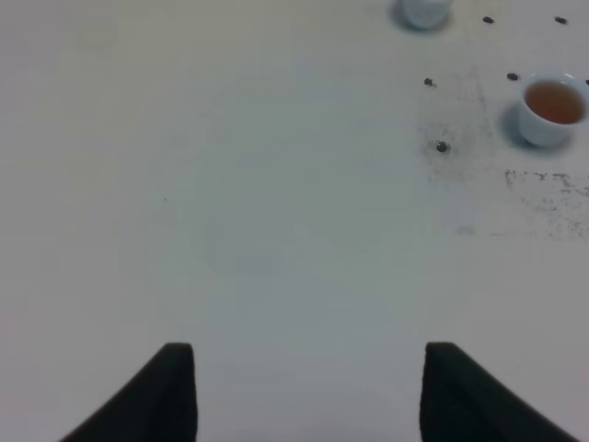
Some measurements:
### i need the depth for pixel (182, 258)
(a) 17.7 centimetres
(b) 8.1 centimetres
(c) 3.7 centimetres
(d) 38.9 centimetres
(d)

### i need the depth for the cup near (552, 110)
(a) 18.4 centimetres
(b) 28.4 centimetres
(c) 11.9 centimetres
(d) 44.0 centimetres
(d)

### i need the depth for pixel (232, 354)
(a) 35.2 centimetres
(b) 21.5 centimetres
(a)

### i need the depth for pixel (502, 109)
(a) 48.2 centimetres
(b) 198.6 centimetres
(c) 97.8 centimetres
(a)

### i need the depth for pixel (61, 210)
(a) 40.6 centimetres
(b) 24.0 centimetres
(a)

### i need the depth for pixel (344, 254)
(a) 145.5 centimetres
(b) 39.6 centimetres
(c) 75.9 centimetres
(b)

